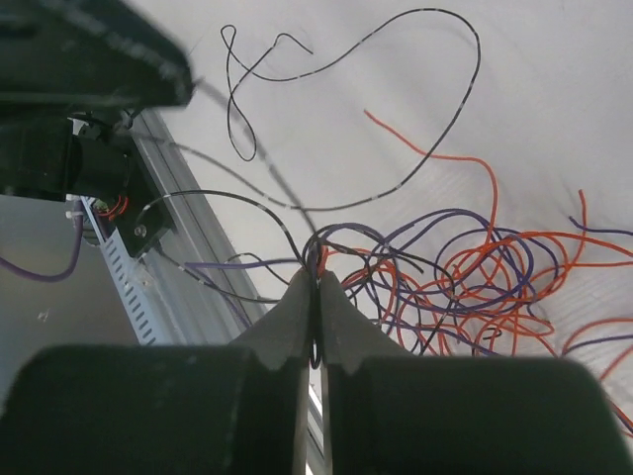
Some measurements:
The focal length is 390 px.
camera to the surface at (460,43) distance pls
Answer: It's roughly 286 millimeters from the lens.
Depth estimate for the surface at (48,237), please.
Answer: Estimated at 522 millimeters.
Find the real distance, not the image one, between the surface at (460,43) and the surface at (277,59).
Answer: Around 164 millimeters.
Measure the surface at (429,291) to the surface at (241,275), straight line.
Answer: Best guess: 176 millimeters.
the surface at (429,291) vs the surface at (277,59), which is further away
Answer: The surface at (277,59) sits farther back.
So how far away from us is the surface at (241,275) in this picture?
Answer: That's 366 millimeters.
